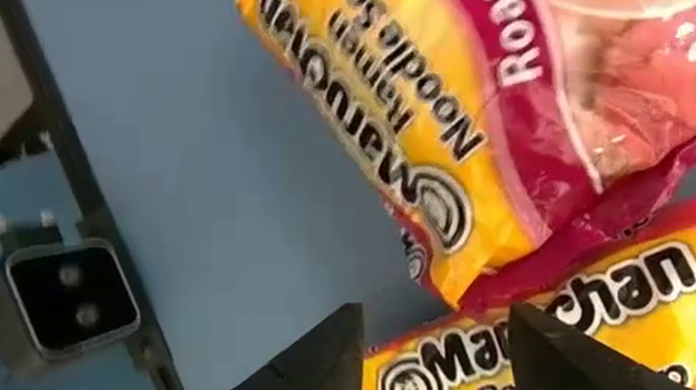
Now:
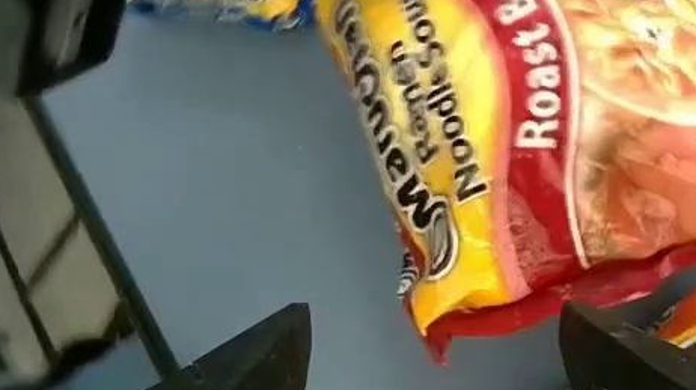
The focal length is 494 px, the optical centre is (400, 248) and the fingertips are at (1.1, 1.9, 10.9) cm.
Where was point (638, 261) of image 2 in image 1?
[649, 170]
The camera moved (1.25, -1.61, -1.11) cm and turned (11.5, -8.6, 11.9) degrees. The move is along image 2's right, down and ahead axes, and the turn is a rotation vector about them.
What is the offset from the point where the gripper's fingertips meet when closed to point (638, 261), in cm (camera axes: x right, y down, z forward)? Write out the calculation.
Same point in image 1: (649, 170)
Lens distortion: small
Without the rotation = (649, 170) rotated by (-11.5, 8.6, -11.9) degrees = (729, 206)
Parallax in x = 729 - 638 = 91 px
Pixels from centre = 729 - 400 = 329 px
Depth = (focal length * move right - pixels from centre * move ahead) / parallax = (494 * 1.25 - 329 * (-1.11)) / 91 = (617.5 - (-365.19)) / 91 = 982.69 / 91 = 10.8 cm
Right of the camera = (x - centre x) * depth / focal length = (638 - 400) * 10.8 / 494 = 5.2 cm
Down from the camera = (y - centre y) * depth / focal length = (261 - 248) * 10.8 / 494 = 0.3 cm
Offset = (right, down, depth) - fingertips = (5.2, 0.3, 10.8) - (1.1, 1.9, 10.9) = (4.1, -1.6, -0.1) cm
Between the fingers? maybe
